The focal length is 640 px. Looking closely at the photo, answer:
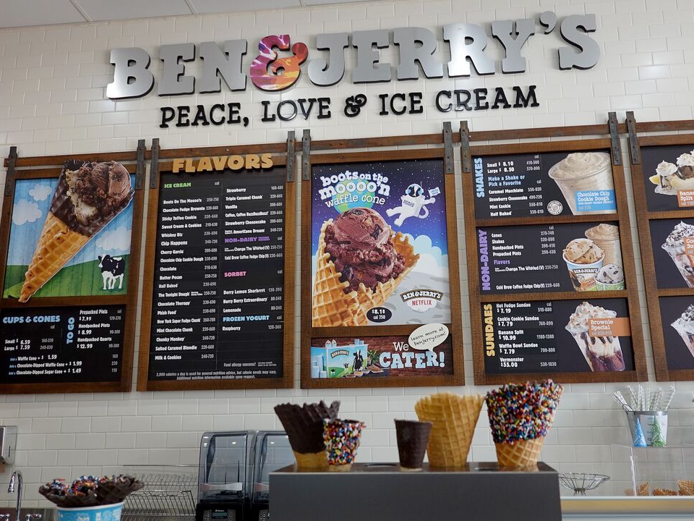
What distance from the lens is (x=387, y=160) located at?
423cm

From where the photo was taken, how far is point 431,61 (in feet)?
14.4

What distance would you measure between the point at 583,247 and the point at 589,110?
0.95 metres

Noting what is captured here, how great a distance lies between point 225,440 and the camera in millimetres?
3628

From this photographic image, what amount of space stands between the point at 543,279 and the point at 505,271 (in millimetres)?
235

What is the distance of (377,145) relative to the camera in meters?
4.28

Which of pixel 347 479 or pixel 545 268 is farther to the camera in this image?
pixel 545 268

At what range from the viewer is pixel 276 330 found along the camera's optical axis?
13.3 feet

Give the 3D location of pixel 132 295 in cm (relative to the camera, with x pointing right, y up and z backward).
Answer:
(-139, -23, -422)

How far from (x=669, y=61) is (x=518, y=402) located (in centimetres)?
360

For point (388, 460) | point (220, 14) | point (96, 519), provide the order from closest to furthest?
point (96, 519), point (388, 460), point (220, 14)

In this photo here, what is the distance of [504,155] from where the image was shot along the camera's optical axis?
163 inches

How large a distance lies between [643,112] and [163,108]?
10.8 ft

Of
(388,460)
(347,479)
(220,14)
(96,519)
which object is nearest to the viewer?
(347,479)

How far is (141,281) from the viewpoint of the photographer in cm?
426

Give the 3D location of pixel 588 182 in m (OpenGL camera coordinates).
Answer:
(1.55, 0.50, -4.02)

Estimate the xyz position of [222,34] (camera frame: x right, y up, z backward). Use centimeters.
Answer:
(-90, 163, -467)

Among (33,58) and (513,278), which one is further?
(33,58)

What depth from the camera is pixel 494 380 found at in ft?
12.5

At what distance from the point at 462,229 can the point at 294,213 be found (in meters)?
1.10

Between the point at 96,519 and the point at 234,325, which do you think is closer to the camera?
the point at 96,519

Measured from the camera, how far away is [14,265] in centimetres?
442

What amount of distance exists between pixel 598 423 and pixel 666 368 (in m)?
0.52
